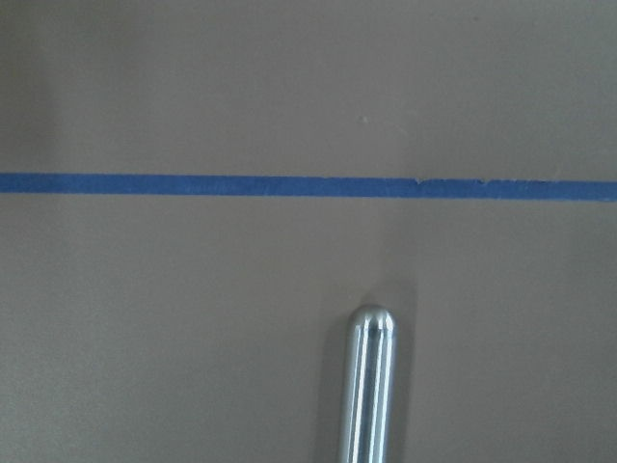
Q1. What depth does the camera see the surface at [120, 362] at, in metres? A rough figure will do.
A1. 0.23

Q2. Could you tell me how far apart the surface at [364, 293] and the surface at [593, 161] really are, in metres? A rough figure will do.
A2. 0.13

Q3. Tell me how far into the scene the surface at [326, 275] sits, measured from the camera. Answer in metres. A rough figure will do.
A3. 0.23

